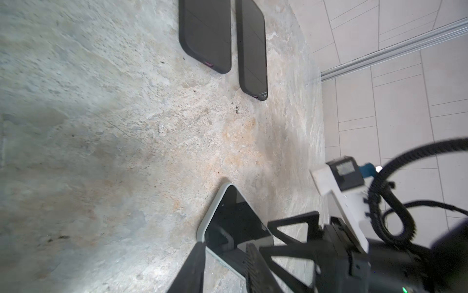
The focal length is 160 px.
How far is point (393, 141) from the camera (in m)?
0.60
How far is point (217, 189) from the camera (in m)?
0.20
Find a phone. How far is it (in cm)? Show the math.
Position in the image: (231, 227)
Endpoints: (212, 255), (253, 209)
Apparent size = √((253 - 212)² + (255 - 209)²) = 62 px
Physical size ≈ 7.9 cm
Distance = focal length × physical size / apparent size = 160 × 7.9 / 62 = 20.4 cm
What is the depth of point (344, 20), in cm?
53.8
